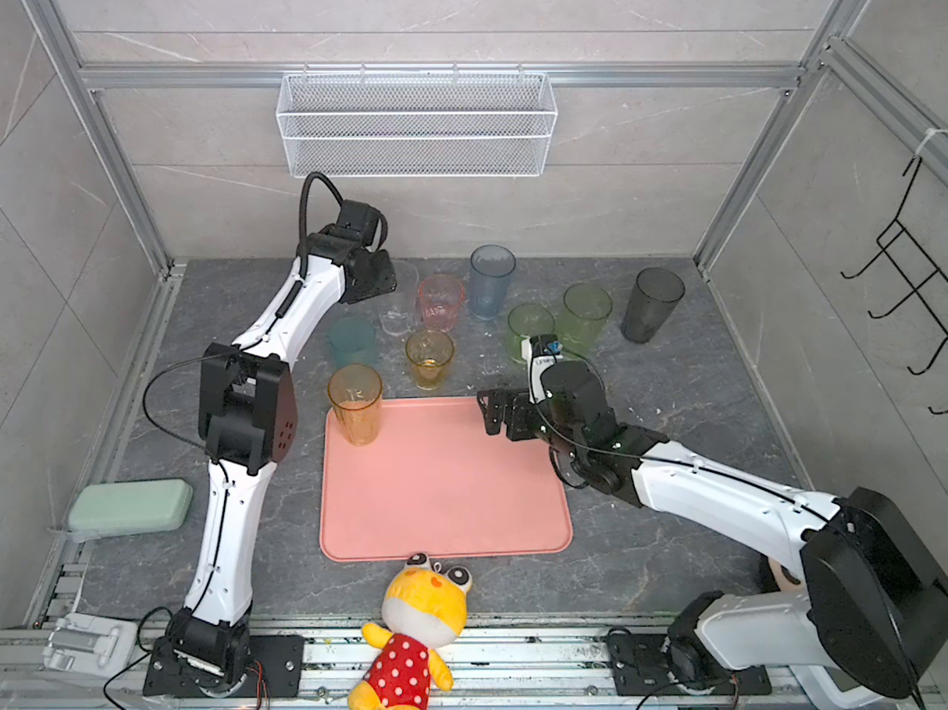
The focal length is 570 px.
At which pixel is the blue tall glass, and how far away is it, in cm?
(491, 271), 103.4 cm
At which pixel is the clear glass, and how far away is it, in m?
(395, 324), 1.094 m
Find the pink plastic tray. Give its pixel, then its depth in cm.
(432, 471), 92.7 cm
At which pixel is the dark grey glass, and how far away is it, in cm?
(657, 291), 100.5 cm
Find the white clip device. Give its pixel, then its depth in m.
(91, 644), 0.749 m
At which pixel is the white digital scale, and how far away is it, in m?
(819, 685), 0.701 m
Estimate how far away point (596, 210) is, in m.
1.181
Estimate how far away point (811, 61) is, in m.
0.919
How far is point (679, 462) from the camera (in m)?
0.585
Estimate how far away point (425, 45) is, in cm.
92.0
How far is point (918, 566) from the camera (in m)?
0.444
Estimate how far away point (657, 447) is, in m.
0.618
